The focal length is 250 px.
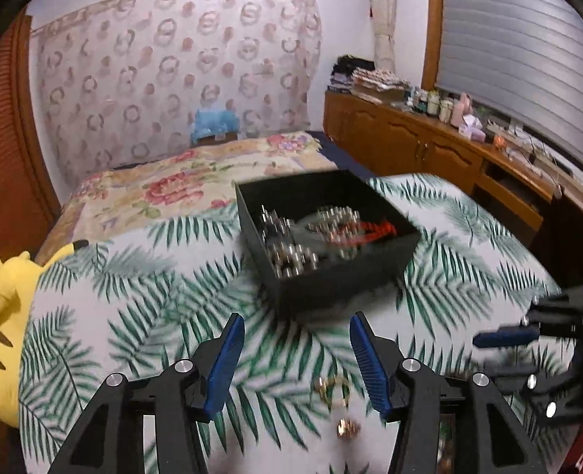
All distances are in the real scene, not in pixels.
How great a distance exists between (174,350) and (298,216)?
18.8cm

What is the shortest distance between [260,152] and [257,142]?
5.34 inches

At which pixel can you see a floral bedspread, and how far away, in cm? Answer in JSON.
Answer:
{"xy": [177, 183], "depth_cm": 97.7}

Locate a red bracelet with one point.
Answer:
(373, 227)

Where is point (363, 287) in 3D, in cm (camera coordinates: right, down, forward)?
(6.1, 4.2, 19.9)

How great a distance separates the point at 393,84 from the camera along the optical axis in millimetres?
1365

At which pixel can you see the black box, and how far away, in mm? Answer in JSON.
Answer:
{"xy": [338, 280], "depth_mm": 174}

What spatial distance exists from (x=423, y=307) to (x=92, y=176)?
150.7 centimetres

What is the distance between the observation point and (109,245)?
246 mm

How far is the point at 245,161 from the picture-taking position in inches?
44.21

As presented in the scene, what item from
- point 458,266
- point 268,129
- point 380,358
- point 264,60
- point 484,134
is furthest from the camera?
point 268,129

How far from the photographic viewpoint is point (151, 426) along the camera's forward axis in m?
0.111

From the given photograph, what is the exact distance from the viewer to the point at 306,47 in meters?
1.608

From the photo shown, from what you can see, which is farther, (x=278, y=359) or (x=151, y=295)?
(x=151, y=295)

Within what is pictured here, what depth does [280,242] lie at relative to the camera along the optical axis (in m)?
0.242

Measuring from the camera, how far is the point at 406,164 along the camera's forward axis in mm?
1388

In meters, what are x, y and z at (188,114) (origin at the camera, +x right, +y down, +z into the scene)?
(-0.804, -0.973, 1.656)

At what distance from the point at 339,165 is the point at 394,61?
1365 mm

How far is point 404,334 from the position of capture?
0.176 metres

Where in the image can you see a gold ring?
[333,389]

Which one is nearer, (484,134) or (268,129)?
(484,134)
